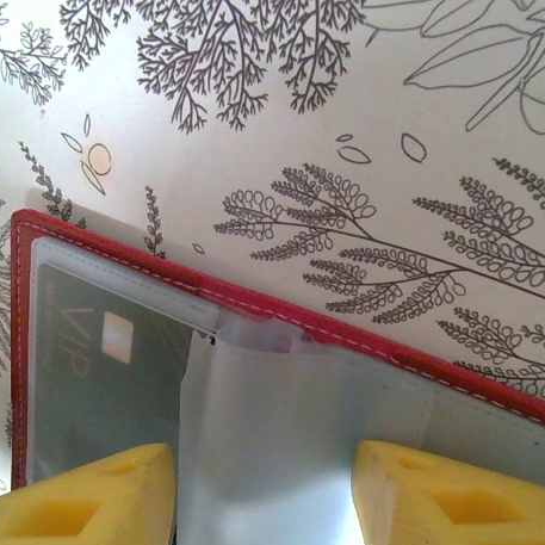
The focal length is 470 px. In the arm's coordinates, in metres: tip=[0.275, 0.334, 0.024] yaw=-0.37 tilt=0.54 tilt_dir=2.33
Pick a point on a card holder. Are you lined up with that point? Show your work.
Card holder: pixel (271, 400)
Spot straight below the gripper: (268, 463)
Offset right in the image ≈ 0.001 m
Offset up in the image ≈ 0.014 m
Image right, in the arm's axes = (cos(yaw), sin(yaw)) = (cos(-0.37), sin(-0.37)) = (0.932, -0.362)
Image up, in the arm's axes = (-sin(yaw), cos(yaw)) = (0.362, 0.932)
Move = offset right * image right + offset up * image up = 0.001 * (0.932, -0.362) + 0.014 * (0.362, 0.932) = (0.006, 0.013) m
New position = tip + move = (0.275, 0.334) + (0.006, 0.013) = (0.281, 0.347) m
Distance to move = sqrt(0.006^2 + 0.013^2) = 0.014 m
Lined up (within 0.02 m)? 0.014 < 0.02, so yes
